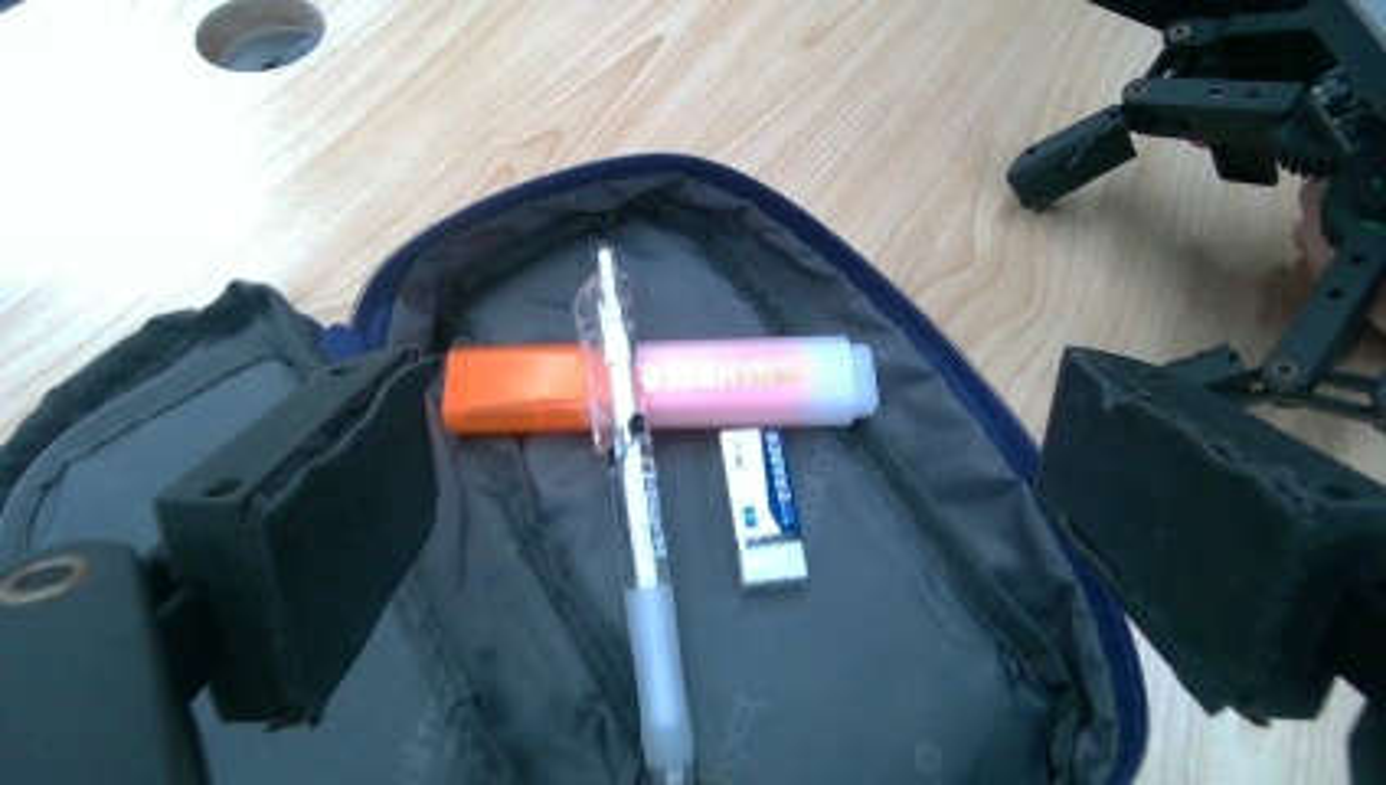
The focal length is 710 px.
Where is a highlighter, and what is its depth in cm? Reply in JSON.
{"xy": [733, 384], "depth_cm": 19.6}
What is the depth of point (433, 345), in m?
0.22
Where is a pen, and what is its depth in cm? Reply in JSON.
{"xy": [603, 296], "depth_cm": 19.5}
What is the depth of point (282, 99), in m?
0.27
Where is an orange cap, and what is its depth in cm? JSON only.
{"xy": [511, 384], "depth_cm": 19.5}
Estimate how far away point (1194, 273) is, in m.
0.26
